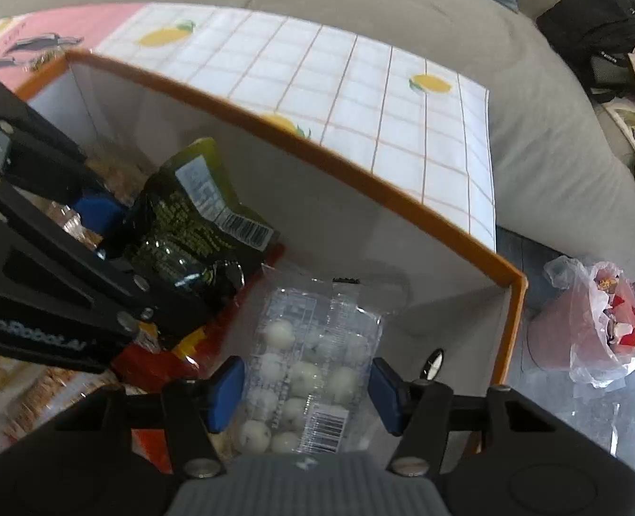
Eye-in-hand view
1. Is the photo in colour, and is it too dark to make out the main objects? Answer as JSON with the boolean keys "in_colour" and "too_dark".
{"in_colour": true, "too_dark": false}
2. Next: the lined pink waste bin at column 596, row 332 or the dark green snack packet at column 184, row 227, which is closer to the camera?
The dark green snack packet
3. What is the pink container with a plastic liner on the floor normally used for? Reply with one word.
Trash
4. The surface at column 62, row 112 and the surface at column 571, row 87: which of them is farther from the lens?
The surface at column 571, row 87
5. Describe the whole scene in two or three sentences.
Black gripper jaws with blue tips reach into an open box with a white inside and an orange-brown rim, which holds several packaged items. Beside the box is a white grid-patterned surface decorated with lemons, next to a large grey cushioned piece. A pink container lined with a clear plastic bag stands on the dark floor to the right.
